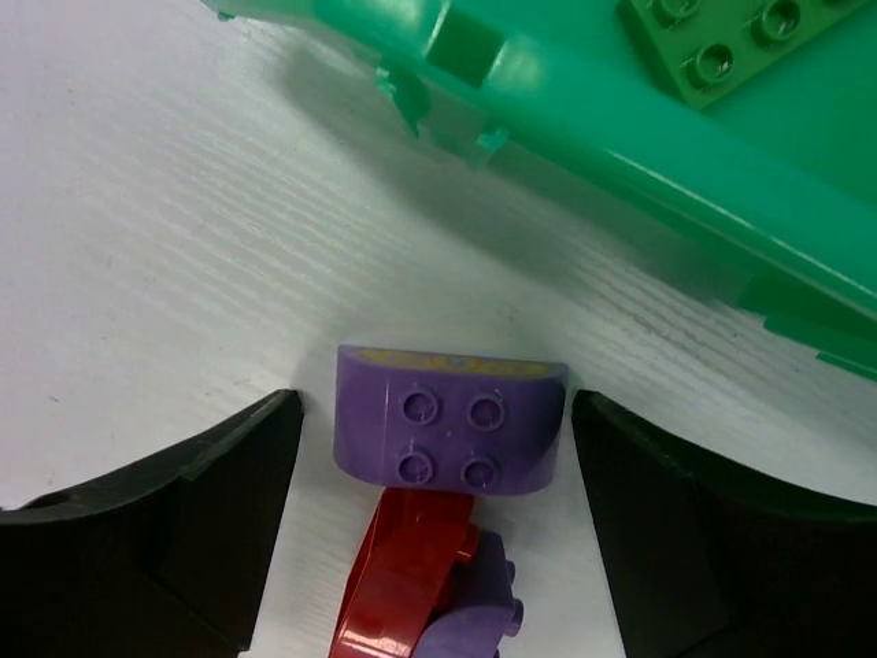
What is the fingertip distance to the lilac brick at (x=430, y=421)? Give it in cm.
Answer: Around 1.8 cm to the lilac brick at (x=430, y=421).
